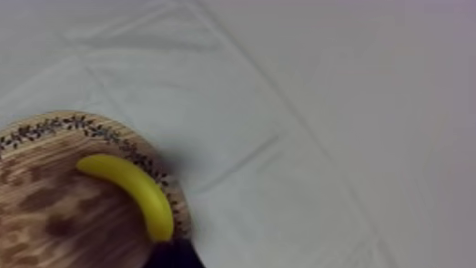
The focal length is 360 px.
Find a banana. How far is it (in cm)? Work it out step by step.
Location: (105, 167)
Endpoints: (94, 154), (173, 229)
Size in pixels = √((173 - 94)² + (229 - 154)²) = 109 px
Actual size ≈ 12.6 cm
Distance from the camera = focal length · actual size / size in pixels = 360 · 12.6 / 109 = 41.6 cm
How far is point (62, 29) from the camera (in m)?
0.453
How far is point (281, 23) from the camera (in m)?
0.467
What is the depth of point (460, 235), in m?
0.389
